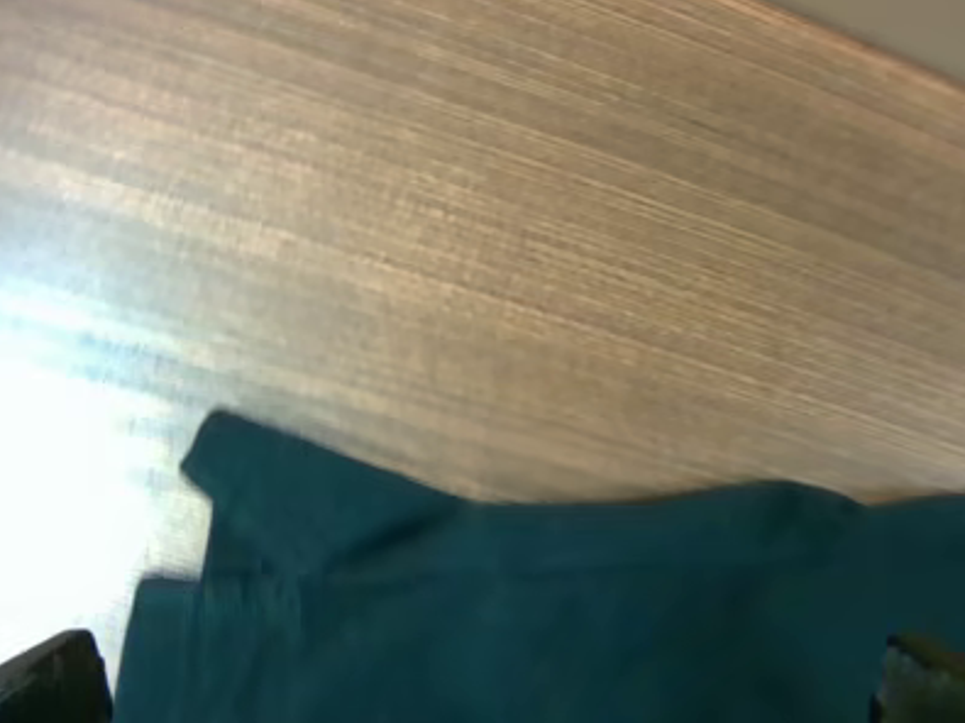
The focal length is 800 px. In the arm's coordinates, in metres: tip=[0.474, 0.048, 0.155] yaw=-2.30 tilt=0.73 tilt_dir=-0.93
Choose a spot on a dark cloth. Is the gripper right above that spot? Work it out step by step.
Dark cloth: at (433, 658)
Spot straight below the gripper: (403, 627)
Gap right in the image ≈ 0.010 m
Gap up in the image ≈ -0.010 m
Image right, in the arm's axes = (cos(yaw), sin(yaw)) = (cos(-2.30), sin(-2.30)) = (-0.666, -0.746)
Image up, in the arm's axes = (-sin(yaw), cos(yaw)) = (0.746, -0.666)
Move = gap right · image right + gap up · image up = 0.010 · (-0.666, -0.746) + (-0.010) · (0.746, -0.666) = (-0.014, -0.001) m
New position = tip + move = (0.474, 0.048) + (-0.014, -0.001) = (0.460, 0.047) m
Distance to move = √((-0.014)² + (-0.001)²) = 0.014 m
Lined up (within 0.02 m)? 0.014 < 0.02, so yes
